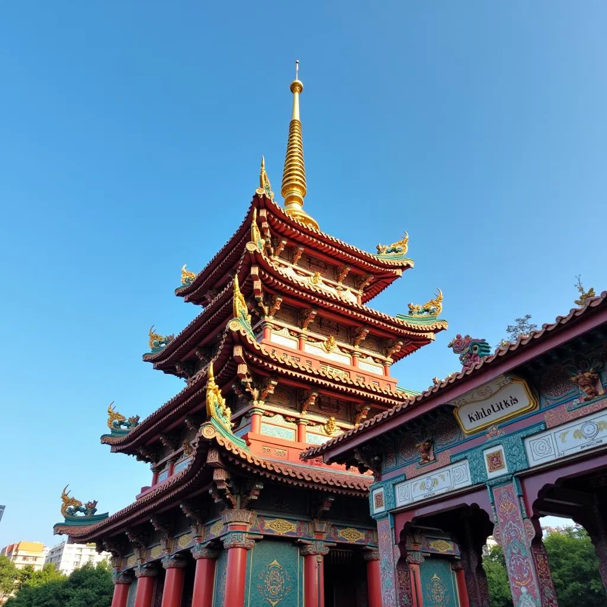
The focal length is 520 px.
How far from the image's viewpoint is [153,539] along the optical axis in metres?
18.2

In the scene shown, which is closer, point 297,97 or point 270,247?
point 270,247

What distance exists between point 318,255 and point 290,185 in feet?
20.0

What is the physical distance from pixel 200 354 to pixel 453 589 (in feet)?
40.0

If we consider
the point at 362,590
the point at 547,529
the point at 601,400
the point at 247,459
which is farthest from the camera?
the point at 547,529

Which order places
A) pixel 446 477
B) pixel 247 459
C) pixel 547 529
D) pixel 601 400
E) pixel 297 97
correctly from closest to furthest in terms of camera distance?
1. pixel 601 400
2. pixel 446 477
3. pixel 247 459
4. pixel 297 97
5. pixel 547 529

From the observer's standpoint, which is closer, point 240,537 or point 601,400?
point 601,400

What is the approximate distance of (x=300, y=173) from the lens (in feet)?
86.7

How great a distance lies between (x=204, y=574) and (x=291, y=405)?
17.5 feet

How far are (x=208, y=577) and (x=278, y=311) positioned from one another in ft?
28.6

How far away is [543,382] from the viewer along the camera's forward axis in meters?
8.62

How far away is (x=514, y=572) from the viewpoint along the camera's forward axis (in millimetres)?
8148

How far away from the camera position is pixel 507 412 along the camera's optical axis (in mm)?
9094

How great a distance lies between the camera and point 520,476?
859 centimetres

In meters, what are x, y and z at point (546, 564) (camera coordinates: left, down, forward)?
(-3.74, 4.02, 8.04)

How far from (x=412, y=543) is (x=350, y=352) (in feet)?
28.4

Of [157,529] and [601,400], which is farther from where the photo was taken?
[157,529]

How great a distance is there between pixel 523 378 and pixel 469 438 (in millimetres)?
1727

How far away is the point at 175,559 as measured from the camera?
15914mm

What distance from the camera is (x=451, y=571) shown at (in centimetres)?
1566

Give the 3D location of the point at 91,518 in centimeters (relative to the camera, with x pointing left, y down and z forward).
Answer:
(897, 909, 2209)

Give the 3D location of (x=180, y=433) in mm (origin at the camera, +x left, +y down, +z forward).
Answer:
(4812, 5067, 20422)

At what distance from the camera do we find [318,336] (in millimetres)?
19250
